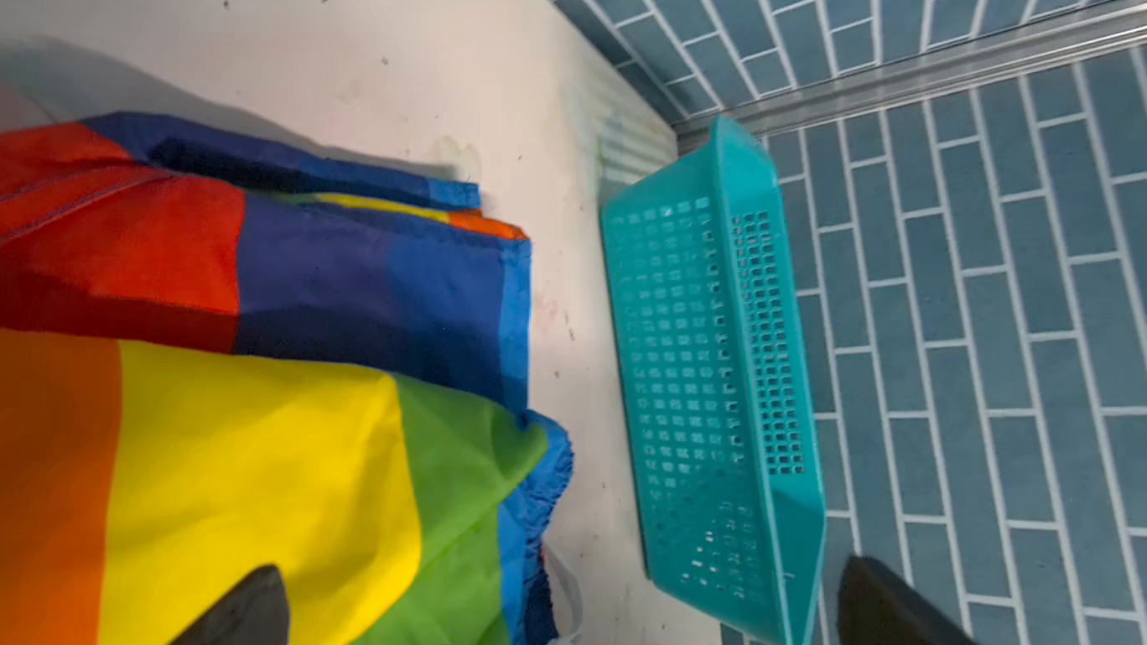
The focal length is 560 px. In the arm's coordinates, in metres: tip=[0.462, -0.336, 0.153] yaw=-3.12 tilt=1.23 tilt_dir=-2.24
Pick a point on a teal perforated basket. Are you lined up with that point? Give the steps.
Teal perforated basket: pixel (697, 242)
Where the gripper would land if lowered straight down: (244, 553)
Error right in the image ~ 0.268 m
Error up in the image ~ 0.153 m
Image right, in the arm's axes = (cos(yaw), sin(yaw)) = (cos(-3.12), sin(-3.12)) = (-1.000, -0.022)
Image up, in the arm's axes = (-sin(yaw), cos(yaw)) = (0.022, -1.000)
Move = error right * image right + error up * image up = 0.268 * (-1.000, -0.022) + 0.153 * (0.022, -1.000) = (-0.265, -0.159) m
New position = tip + move = (0.462, -0.336) + (-0.265, -0.159) = (0.197, -0.495) m
Distance to move = sqrt((-0.265)**2 + (-0.159)**2) = 0.309 m
Lined up (within 0.02 m)? 0.309 >= 0.02, so no
